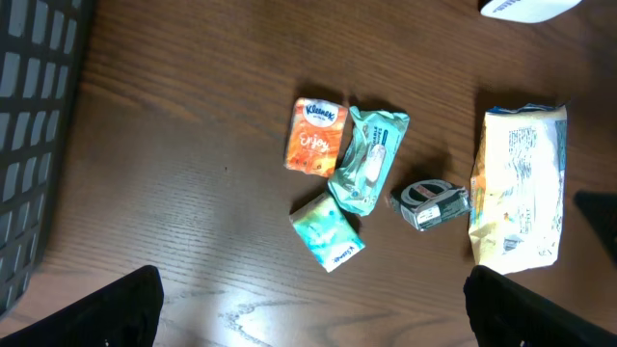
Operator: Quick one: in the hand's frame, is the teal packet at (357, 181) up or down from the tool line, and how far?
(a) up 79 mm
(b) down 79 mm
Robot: b
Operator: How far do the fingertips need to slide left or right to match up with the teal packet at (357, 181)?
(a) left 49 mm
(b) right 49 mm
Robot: b
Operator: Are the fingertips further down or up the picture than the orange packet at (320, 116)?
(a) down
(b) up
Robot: a
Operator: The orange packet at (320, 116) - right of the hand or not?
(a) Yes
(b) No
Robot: a
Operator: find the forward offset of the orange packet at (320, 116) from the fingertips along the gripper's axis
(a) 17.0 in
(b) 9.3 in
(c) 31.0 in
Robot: b
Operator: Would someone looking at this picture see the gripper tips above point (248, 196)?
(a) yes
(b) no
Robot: b
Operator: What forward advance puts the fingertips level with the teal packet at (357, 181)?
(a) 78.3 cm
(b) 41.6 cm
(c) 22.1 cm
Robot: c
